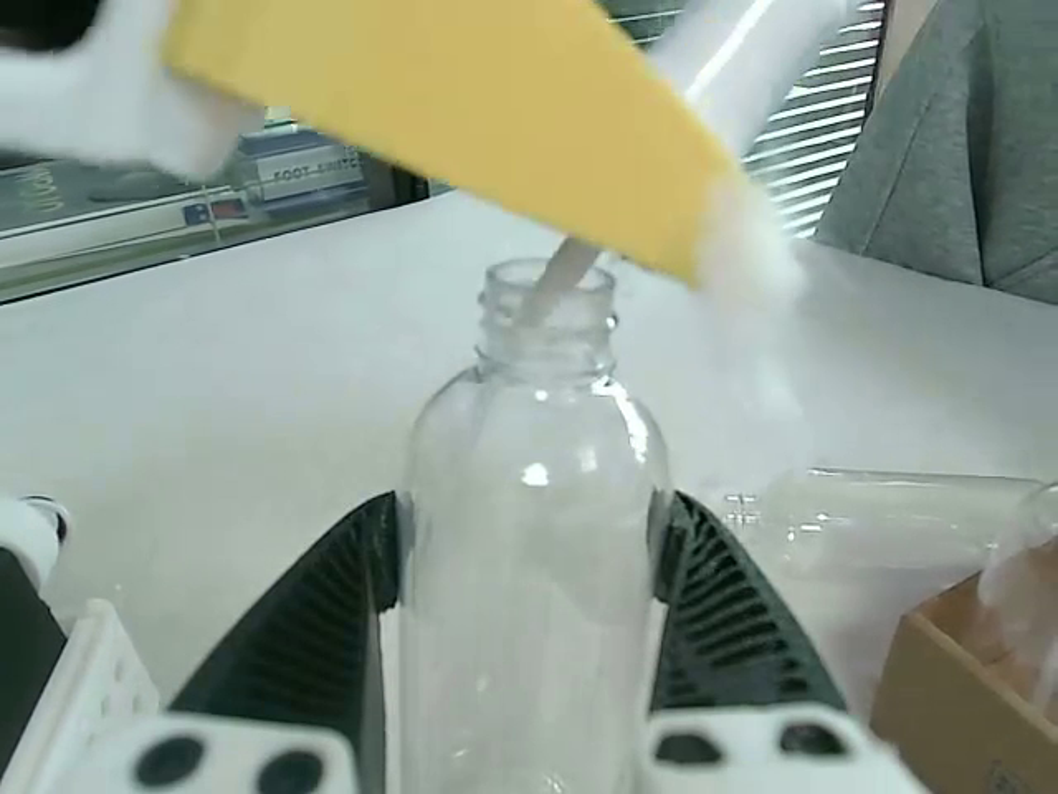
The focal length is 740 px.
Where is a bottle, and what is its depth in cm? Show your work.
Pixel: (534, 497)
Edge pixels: (400, 526), (658, 526)
Size in the image = 658 - 400 = 258 px
Real size ~ 4.2 cm
Depth = focal length * real size / size in the image = 740 * 4.2 / 258 = 12.0 cm
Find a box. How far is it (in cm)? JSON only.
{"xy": [953, 707], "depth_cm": 19.7}
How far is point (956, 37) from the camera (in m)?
0.434
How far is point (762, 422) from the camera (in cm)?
38.5
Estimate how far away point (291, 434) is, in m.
0.390
